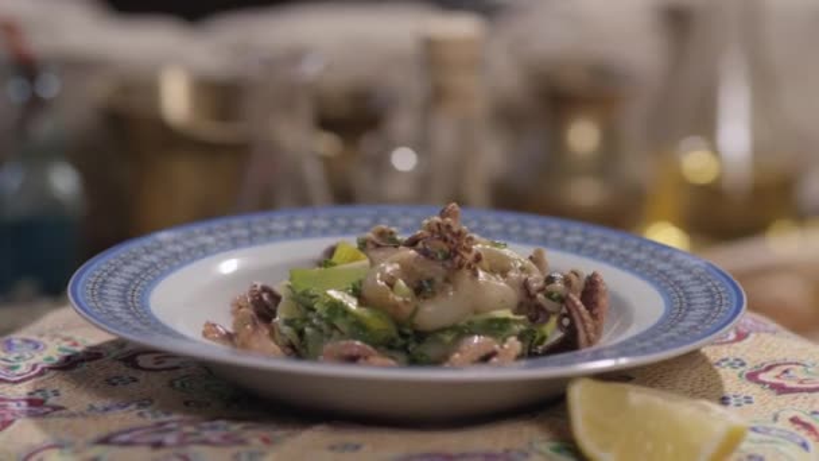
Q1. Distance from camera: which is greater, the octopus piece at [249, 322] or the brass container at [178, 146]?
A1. The more distant is the brass container.

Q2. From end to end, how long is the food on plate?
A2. Looks like 145 mm.

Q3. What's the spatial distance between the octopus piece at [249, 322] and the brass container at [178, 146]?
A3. approx 808 mm

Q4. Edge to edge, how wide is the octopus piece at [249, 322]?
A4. It measures about 27 mm.

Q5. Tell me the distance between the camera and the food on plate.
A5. I'd say 628 mm.

